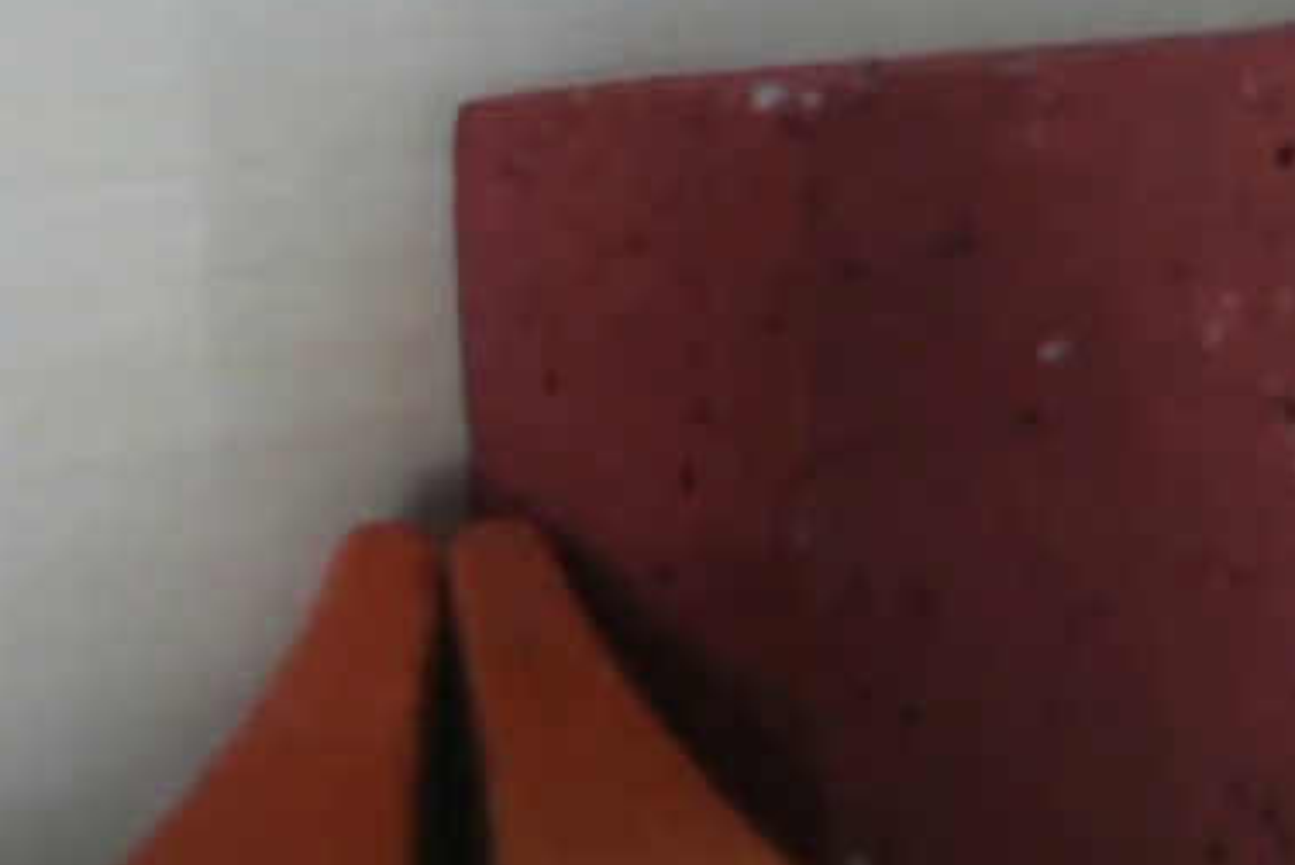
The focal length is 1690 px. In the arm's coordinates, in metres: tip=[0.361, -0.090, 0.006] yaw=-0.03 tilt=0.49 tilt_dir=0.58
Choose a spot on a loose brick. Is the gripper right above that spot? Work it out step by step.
Loose brick: pixel (1052, 563)
Where the gripper would land: (384, 611)
Error right in the picture ≈ 0.018 m
Error up in the picture ≈ 0.016 m
Picture right, in the arm's axes = (cos(yaw), sin(yaw)) = (cos(-0.03), sin(-0.03)) = (1.000, -0.030)
Picture up, in the arm's axes = (-sin(yaw), cos(yaw)) = (0.030, 1.000)
Move = error right × picture right + error up × picture up = 0.018 × (1.000, -0.030) + 0.016 × (0.030, 1.000) = (0.018, 0.015) m
New position = tip + move = (0.361, -0.090) + (0.018, 0.015) = (0.379, -0.075) m
Length of the move = √(0.018² + 0.015²) = 0.023 m
Lined up (within 0.02 m)? 0.023 ≥ 0.02, so no
